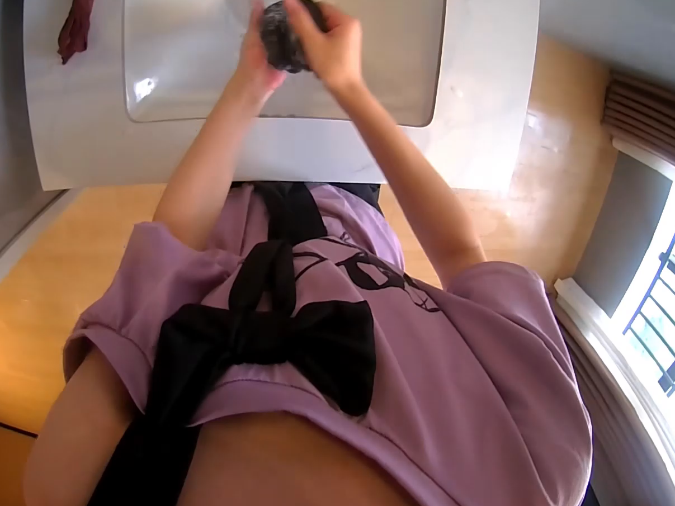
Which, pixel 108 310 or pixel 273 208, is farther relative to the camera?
pixel 273 208

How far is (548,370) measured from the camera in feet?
0.654

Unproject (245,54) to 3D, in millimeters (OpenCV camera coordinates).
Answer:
(-102, -232, 342)

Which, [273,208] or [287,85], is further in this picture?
[287,85]

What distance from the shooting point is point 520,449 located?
0.538 ft

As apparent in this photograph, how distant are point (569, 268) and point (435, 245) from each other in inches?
82.00

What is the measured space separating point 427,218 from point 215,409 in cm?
27.7

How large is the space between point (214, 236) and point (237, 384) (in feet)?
0.837

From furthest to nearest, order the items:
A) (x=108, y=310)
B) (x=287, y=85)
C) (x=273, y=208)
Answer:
(x=287, y=85) → (x=273, y=208) → (x=108, y=310)

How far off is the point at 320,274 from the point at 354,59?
225 millimetres

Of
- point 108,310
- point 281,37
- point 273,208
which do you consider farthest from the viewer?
point 273,208

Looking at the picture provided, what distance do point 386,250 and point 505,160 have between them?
27.9 cm

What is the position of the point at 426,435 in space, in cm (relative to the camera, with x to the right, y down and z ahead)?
(5.2, 10.2, 17.0)

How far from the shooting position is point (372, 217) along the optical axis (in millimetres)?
512

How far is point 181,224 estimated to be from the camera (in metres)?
0.316

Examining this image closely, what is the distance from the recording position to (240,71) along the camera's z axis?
341mm

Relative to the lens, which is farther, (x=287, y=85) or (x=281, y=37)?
(x=287, y=85)

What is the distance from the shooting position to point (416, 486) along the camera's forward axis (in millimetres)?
143

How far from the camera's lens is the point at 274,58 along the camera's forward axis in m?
0.354

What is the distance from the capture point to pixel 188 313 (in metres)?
0.174

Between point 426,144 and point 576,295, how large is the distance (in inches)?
77.65

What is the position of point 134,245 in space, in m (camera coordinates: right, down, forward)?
(-0.188, -0.007, 0.281)

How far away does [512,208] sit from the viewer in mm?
1554
